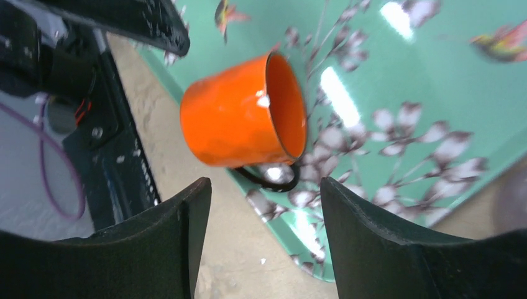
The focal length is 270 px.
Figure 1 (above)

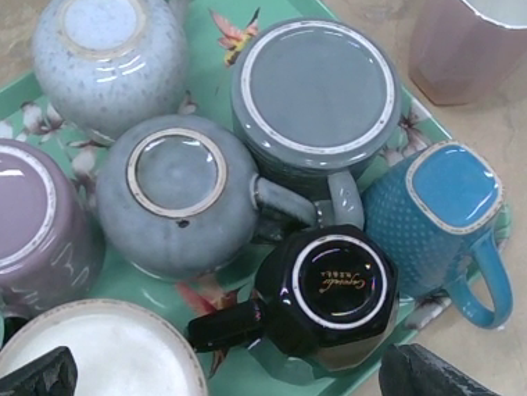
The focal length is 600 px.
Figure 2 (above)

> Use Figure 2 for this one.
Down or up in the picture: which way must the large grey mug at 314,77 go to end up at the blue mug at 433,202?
Down.
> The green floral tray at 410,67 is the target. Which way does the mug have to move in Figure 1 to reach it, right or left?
Right.
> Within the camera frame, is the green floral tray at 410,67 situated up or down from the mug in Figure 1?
Up.
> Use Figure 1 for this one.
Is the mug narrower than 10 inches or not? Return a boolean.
True
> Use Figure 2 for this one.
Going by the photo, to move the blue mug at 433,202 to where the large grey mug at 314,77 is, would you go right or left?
Left.
